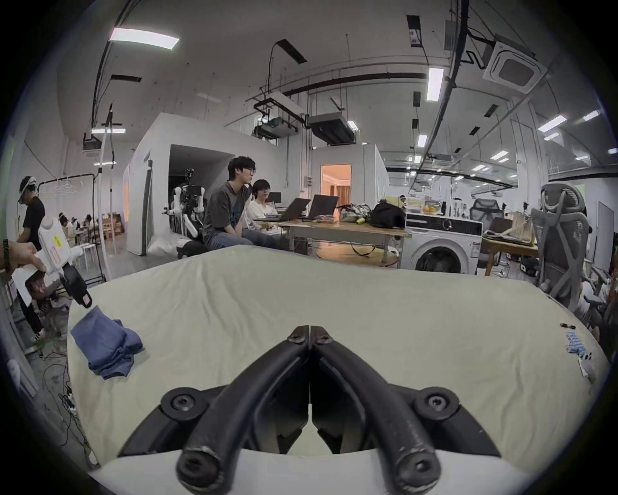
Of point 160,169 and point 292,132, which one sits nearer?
point 160,169

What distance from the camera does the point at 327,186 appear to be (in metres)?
6.500

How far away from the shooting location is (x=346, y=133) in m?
4.885

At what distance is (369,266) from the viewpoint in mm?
903

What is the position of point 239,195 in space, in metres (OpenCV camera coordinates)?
(-0.627, -0.468, 1.535)

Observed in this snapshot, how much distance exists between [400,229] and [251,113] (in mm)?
6350

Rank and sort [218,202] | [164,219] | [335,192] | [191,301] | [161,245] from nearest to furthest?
[191,301], [218,202], [161,245], [164,219], [335,192]

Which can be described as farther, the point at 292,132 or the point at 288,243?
the point at 292,132

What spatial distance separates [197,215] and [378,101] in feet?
23.136

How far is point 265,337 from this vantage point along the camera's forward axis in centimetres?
36.0

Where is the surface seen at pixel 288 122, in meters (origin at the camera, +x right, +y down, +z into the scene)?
(-0.654, -3.954, 4.925)

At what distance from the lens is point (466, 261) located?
94.3cm

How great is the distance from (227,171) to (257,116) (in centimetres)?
235.5

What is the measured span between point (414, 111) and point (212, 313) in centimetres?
880.4

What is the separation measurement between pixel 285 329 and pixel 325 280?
33.0cm

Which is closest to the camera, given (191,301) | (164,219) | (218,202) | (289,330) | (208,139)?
(289,330)

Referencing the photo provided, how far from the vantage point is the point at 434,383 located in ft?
0.699

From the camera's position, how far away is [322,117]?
14.298ft

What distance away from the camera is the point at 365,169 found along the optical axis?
5.602 m

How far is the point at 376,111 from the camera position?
5859 mm

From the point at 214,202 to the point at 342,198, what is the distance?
18.259 feet

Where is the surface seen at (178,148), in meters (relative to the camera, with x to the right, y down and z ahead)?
(-2.989, -2.270, 3.081)

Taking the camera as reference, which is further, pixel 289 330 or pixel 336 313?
pixel 336 313
